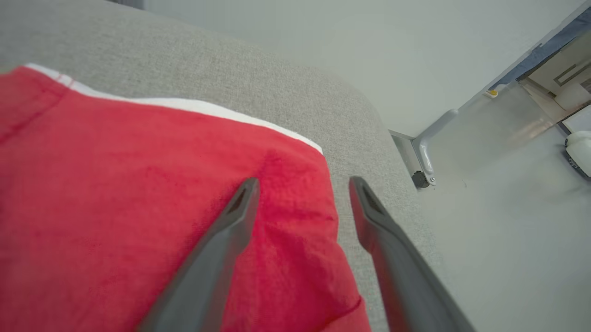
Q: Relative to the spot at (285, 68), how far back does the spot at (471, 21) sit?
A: 30.5cm
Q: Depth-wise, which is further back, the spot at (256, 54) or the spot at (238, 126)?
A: the spot at (256, 54)
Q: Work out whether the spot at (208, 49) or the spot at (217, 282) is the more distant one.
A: the spot at (208, 49)
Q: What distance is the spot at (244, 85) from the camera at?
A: 19.9cm
